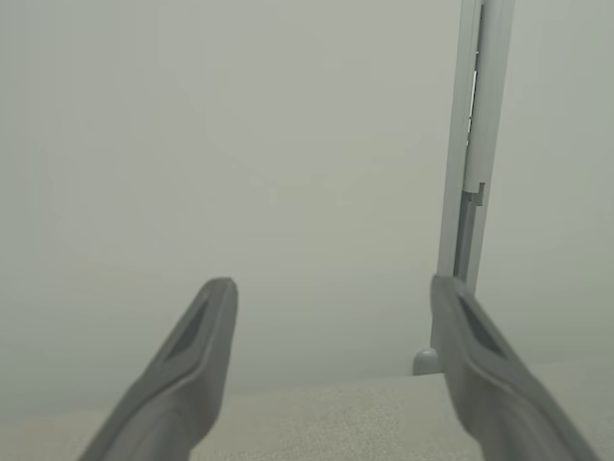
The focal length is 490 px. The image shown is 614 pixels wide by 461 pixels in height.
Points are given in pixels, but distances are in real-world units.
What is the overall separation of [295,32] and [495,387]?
612 mm

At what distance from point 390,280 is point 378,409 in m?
0.339

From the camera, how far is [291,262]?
2.250ft

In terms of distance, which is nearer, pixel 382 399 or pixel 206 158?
pixel 382 399

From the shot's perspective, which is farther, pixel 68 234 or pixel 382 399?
pixel 68 234

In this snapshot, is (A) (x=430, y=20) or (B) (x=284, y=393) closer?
(B) (x=284, y=393)

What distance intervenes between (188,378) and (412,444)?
318mm

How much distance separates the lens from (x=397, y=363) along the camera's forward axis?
754mm

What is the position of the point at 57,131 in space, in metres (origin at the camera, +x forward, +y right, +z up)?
(0.597, -0.293, 0.116)

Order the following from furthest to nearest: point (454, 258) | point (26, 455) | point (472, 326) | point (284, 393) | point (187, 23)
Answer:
point (454, 258) → point (187, 23) → point (284, 393) → point (26, 455) → point (472, 326)

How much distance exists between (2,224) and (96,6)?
28.0cm

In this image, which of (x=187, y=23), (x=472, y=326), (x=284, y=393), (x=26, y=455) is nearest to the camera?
(x=472, y=326)

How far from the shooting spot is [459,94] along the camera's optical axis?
676 mm

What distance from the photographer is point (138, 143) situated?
0.617m

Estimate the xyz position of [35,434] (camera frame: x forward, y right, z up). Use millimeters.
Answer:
(385, -214, -161)

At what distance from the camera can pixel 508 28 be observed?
0.667 m

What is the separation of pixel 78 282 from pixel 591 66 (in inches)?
30.64

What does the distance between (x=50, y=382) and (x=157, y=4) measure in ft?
1.649

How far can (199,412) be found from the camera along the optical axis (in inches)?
3.28

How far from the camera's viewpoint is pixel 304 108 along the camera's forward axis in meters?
0.643

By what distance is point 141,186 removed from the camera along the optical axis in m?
0.628

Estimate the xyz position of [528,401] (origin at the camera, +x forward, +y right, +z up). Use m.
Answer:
(0.070, 0.034, -0.026)

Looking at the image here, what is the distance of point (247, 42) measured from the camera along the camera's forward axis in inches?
24.10
